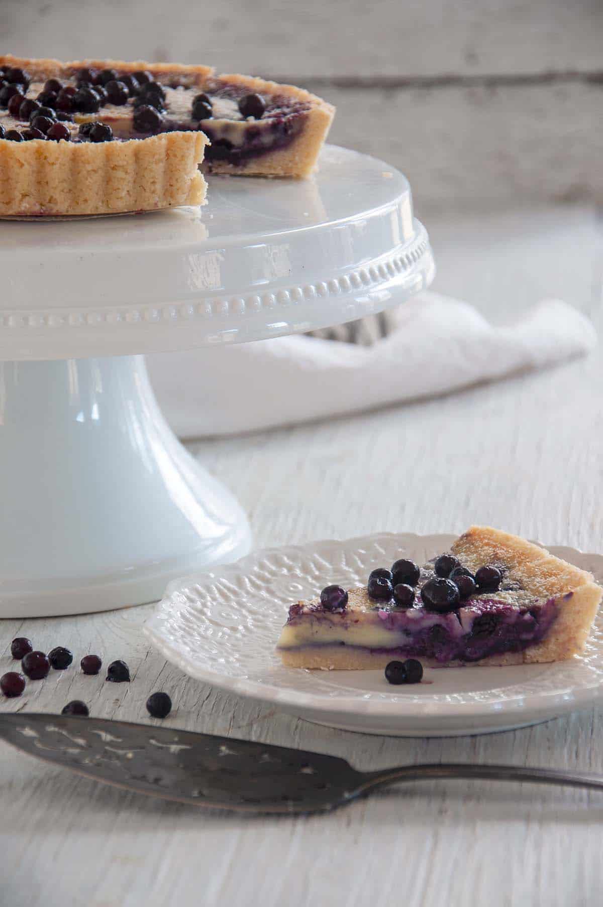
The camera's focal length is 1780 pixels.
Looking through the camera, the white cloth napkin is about nine hundred seventy millimetres away.
